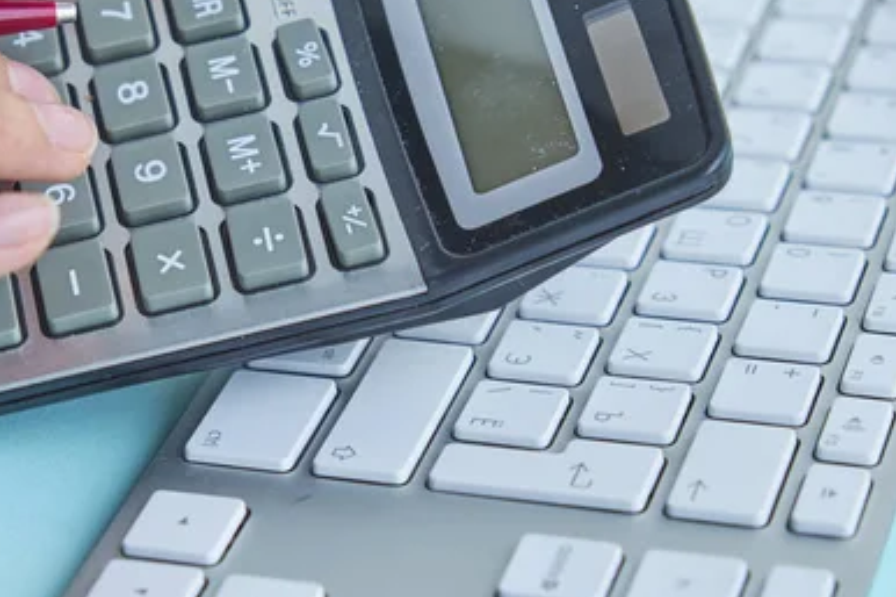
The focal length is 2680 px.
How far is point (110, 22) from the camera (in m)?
0.439
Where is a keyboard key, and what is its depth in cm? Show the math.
Position in the image: (553, 475)
Opposite edges: (432, 470), (658, 479)
Apparent span = √((658 - 432)² + (479 - 470)²) = 226 px
Physical span ≈ 3.2 cm
Depth = focal length · physical span / apparent span = 2680 · 3.2 / 226 = 37.9 cm
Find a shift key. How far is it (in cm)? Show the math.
Position in the image: (395, 412)
Opposite edges: (340, 477), (451, 344)
Apparent span = √((451 - 340)² + (477 - 344)²) = 173 px
Physical span ≈ 2.6 cm
Depth = focal length · physical span / apparent span = 2680 · 2.6 / 173 = 40.3 cm
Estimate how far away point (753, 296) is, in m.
0.411
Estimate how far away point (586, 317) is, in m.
0.409
